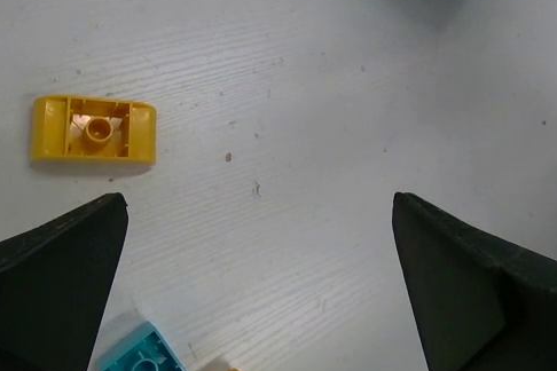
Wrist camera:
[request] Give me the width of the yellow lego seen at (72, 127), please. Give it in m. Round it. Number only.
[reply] 0.03
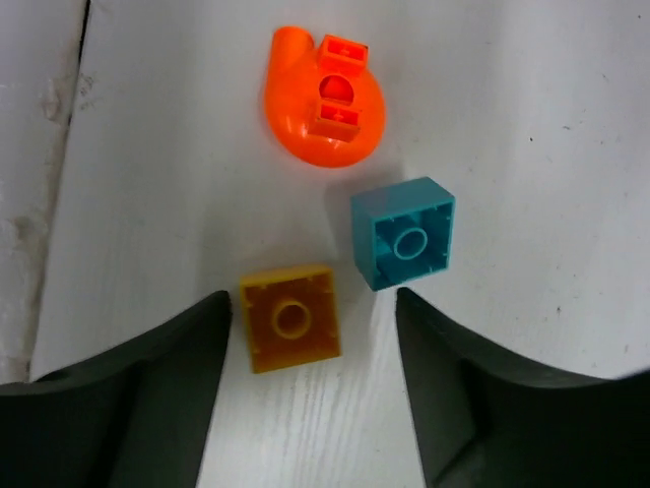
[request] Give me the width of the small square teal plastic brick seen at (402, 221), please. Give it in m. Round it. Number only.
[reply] 0.04
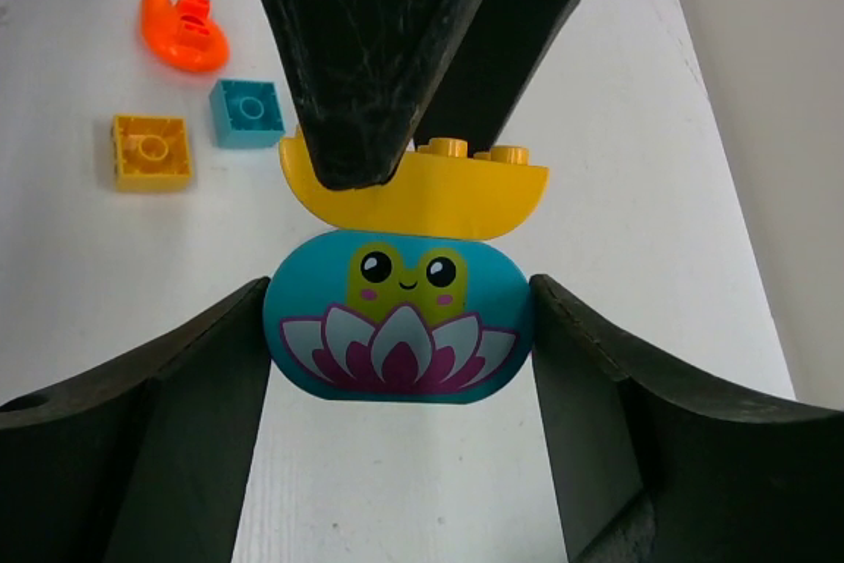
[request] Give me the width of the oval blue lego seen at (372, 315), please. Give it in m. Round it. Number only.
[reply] 0.04
